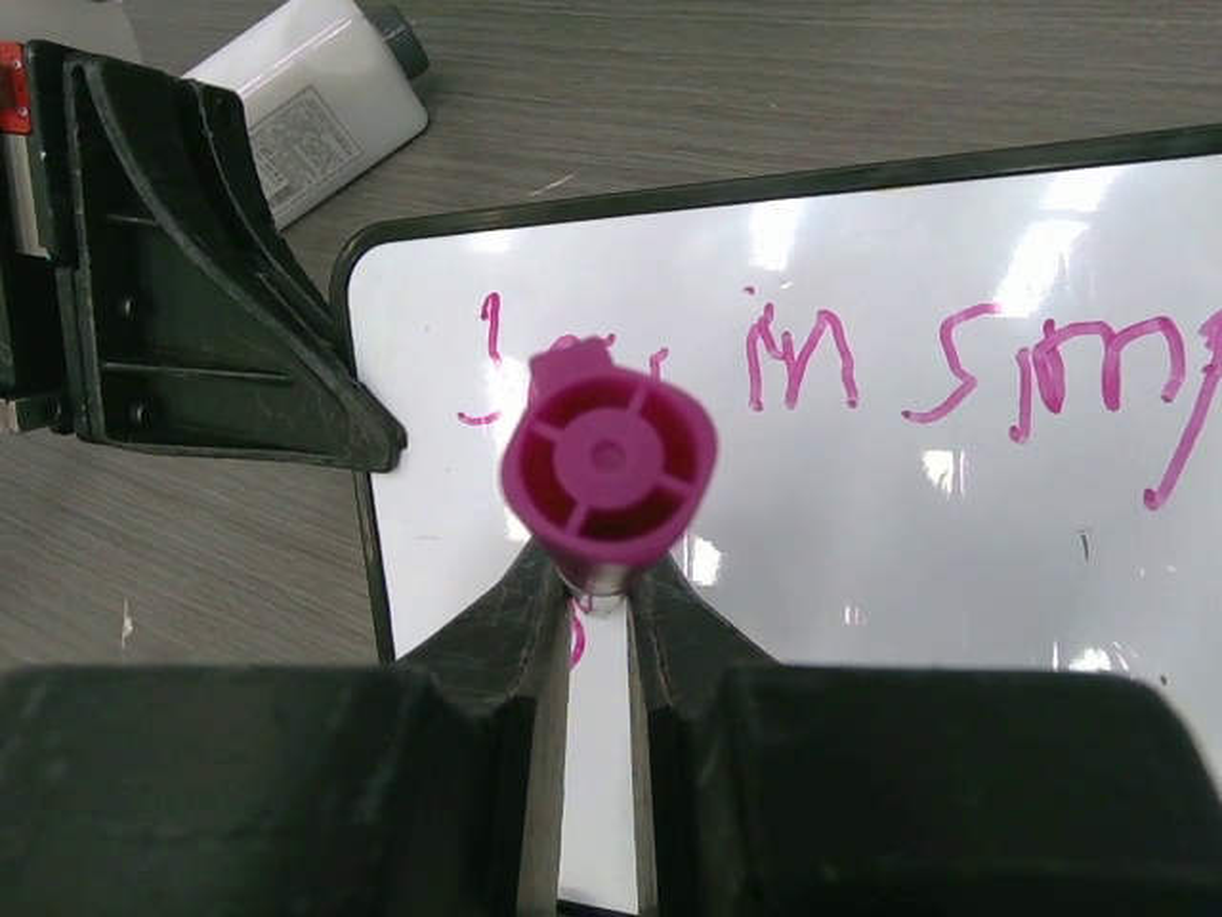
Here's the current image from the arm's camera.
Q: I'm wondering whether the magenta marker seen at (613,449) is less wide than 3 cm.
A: yes
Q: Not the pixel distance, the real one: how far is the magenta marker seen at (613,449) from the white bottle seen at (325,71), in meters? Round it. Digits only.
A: 0.38
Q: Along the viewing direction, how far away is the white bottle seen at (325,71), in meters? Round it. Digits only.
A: 0.36
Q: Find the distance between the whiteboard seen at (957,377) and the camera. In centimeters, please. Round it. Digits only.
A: 16
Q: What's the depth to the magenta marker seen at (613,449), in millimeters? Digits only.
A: 61
